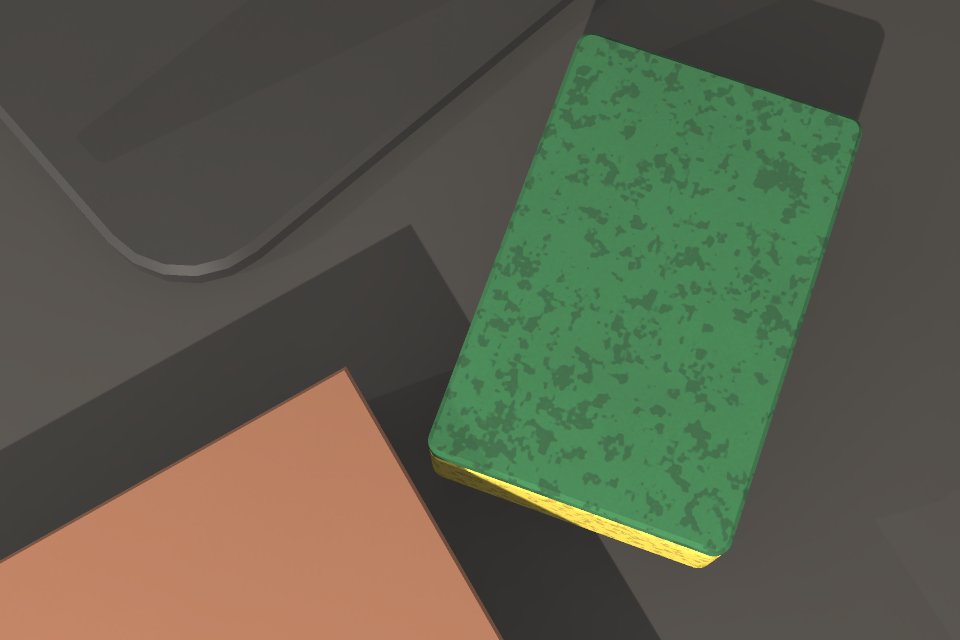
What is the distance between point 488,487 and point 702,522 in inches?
2.03

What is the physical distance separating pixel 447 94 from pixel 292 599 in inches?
5.26

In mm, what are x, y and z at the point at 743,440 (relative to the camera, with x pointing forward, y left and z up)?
(328, -57, -26)

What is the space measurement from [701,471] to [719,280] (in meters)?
0.043

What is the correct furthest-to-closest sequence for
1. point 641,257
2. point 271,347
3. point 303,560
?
point 271,347, point 641,257, point 303,560

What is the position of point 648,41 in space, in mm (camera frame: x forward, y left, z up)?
(388, -43, 71)

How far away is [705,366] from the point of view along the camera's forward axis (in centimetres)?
33.3

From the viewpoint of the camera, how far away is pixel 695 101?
1.145 ft

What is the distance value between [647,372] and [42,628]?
0.455 ft

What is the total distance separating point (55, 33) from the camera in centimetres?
37.8

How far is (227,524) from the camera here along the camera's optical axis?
1.039 feet

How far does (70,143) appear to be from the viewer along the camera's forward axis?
370 mm

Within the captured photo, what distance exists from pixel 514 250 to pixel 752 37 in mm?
97

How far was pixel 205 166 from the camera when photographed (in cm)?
36.9

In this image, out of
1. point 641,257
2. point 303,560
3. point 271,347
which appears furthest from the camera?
point 271,347

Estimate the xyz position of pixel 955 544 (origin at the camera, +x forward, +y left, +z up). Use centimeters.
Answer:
(35.4, -11.1, -5.3)

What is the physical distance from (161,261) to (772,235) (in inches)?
5.67

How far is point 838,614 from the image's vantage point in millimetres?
350

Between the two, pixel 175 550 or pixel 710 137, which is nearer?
pixel 175 550

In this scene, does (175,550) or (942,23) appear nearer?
(175,550)

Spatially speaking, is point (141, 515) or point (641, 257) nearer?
point (141, 515)

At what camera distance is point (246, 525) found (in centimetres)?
31.7

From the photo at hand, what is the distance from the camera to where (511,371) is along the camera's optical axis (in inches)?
13.09
